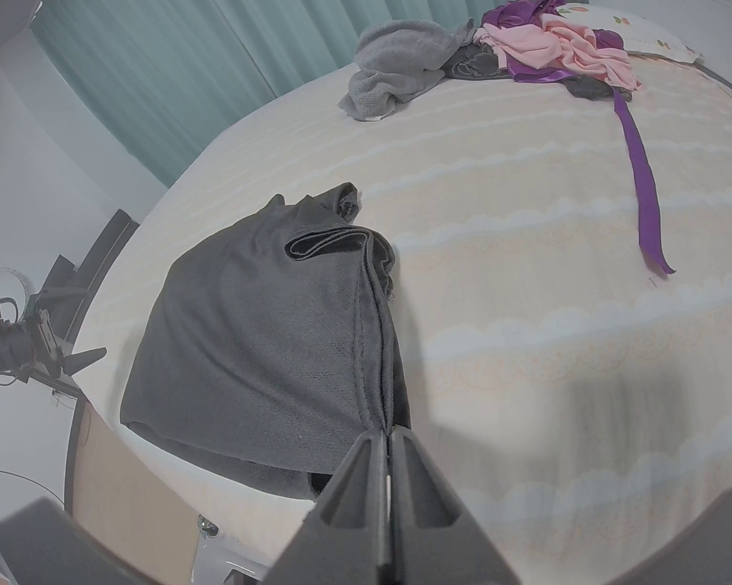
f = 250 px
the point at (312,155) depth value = 325 millimetres
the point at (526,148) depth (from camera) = 173 millimetres
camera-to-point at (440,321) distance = 126 millimetres
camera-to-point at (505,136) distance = 192 millimetres
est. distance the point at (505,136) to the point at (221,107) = 1997 millimetres
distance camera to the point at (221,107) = 1367 millimetres
